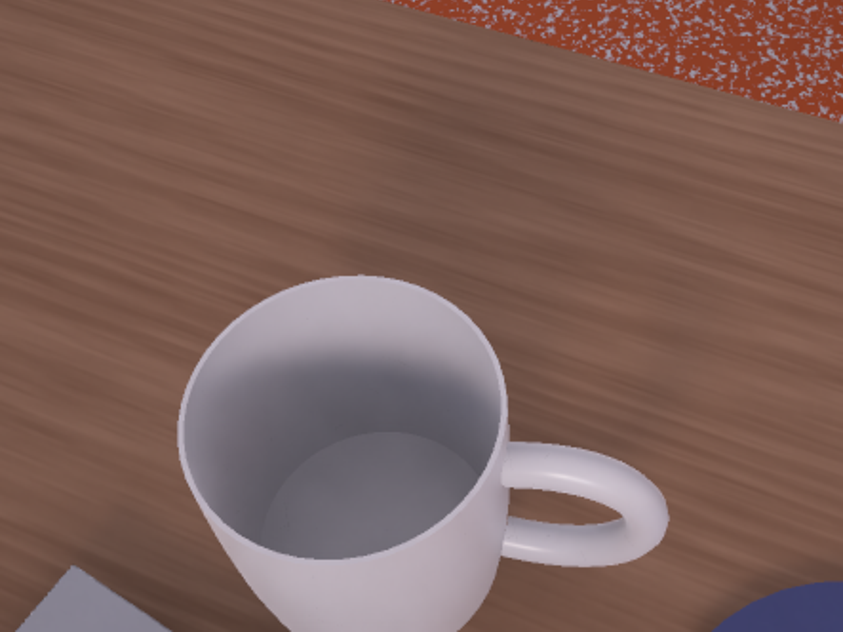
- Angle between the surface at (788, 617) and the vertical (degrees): 90
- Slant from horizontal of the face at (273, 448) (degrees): 85
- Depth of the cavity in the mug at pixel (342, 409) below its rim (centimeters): 6.6
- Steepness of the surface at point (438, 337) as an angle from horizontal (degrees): 89
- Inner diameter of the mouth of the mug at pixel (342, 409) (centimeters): 6.9
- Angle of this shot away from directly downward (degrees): 34
